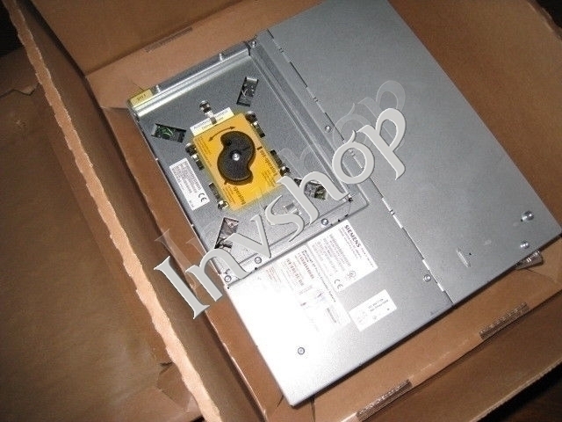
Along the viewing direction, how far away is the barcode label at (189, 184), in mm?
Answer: 512mm
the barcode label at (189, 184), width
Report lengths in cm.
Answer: 1.8cm
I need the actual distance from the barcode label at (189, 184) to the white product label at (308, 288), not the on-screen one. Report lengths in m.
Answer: 0.134m
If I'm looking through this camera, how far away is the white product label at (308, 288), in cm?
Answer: 48.9cm
